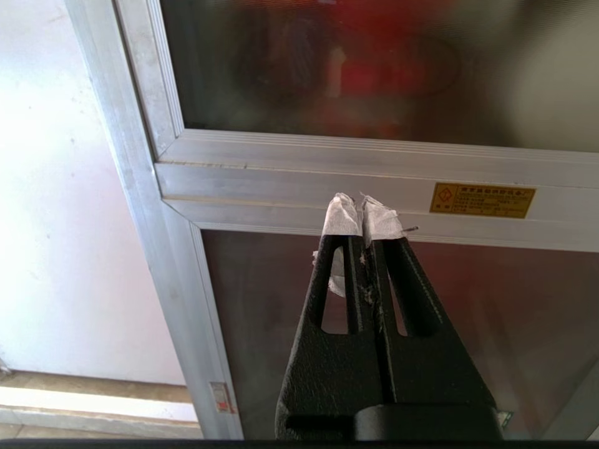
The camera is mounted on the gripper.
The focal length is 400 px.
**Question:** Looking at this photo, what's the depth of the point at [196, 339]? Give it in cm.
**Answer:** Depth: 54.1 centimetres.

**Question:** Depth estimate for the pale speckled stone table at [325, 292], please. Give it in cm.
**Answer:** I'd need a view that shows the pale speckled stone table, and this one doesn't.

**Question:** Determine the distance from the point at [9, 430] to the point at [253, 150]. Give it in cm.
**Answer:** My estimate is 130.4 centimetres.

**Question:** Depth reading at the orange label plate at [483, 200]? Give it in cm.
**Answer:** Maybe 35.9 centimetres.

